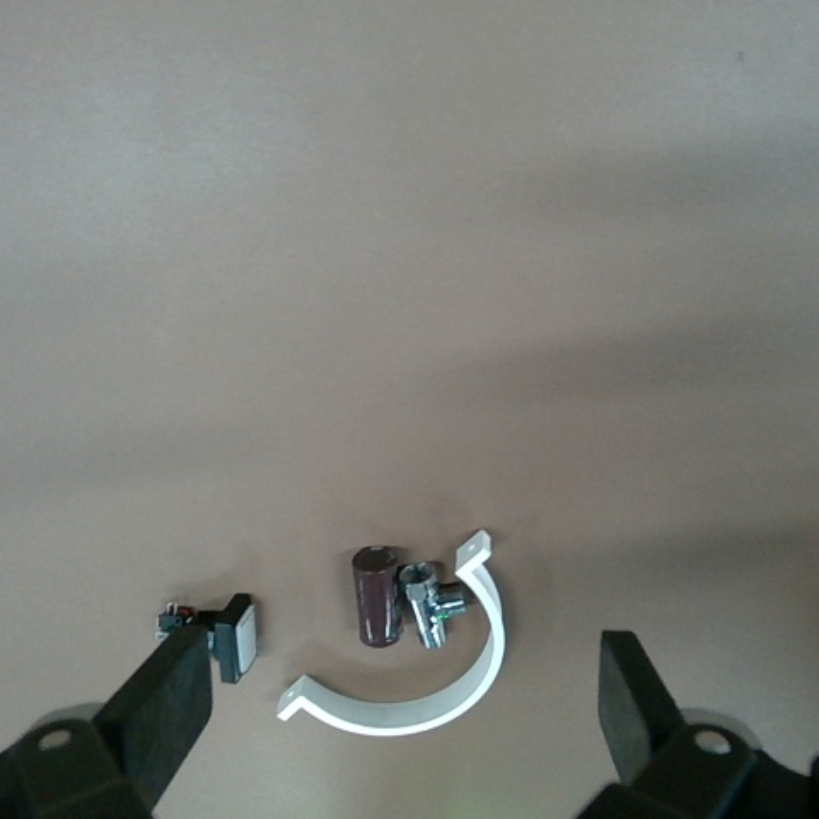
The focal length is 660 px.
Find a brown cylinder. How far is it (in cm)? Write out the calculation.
Pixel: (377, 562)
Edges: (373, 546), (379, 647)
Span in the image = √((379 - 373)² + (647 - 546)²) = 101 px
True span ≈ 6.6 cm
Distance from the camera = focal length · true span / span in the image = 660 · 6.6 / 101 = 43.1 cm
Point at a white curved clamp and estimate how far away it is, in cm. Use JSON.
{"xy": [343, 712], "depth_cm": 47.0}
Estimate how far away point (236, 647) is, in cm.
43.3
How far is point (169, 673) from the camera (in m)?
0.13
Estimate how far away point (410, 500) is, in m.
0.43
